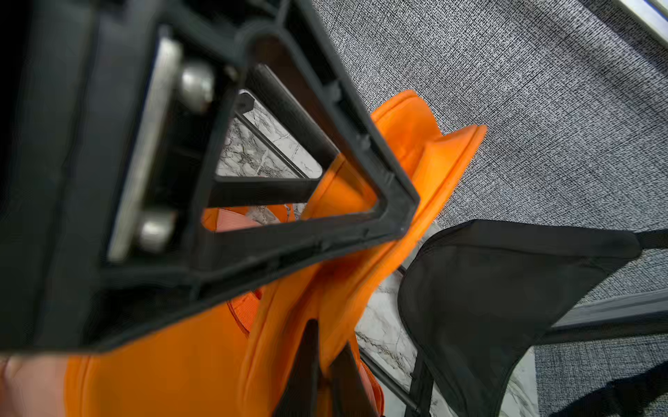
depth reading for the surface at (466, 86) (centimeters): 51.6
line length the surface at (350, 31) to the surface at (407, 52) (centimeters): 15.8
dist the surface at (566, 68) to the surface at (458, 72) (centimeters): 17.7
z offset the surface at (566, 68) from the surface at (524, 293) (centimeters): 15.3
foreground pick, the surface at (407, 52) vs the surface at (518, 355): surface at (518, 355)
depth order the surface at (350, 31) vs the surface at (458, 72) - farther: surface at (350, 31)
